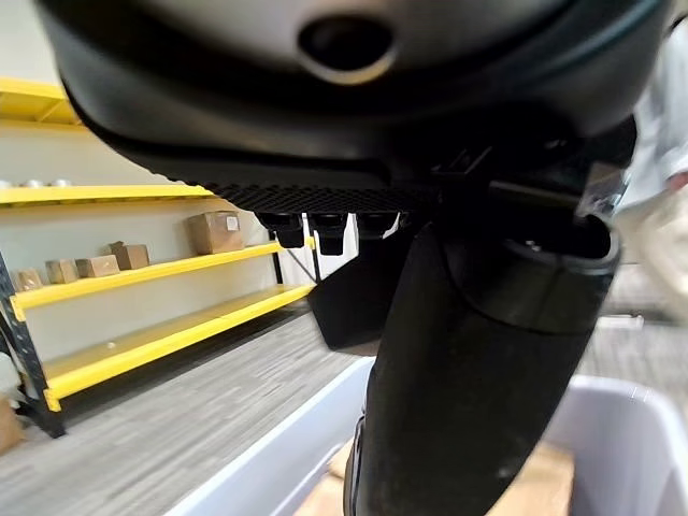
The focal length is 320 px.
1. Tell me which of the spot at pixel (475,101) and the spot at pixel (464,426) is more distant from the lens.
spot at pixel (464,426)
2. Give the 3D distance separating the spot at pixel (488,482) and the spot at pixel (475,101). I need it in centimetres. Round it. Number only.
8
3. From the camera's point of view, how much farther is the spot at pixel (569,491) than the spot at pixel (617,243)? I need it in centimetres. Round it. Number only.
27
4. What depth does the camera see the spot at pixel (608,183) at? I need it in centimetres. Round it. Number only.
6
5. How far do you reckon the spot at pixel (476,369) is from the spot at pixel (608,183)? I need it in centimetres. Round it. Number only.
4
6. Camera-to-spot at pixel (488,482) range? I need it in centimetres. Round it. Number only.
8
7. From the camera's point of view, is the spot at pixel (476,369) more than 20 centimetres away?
no
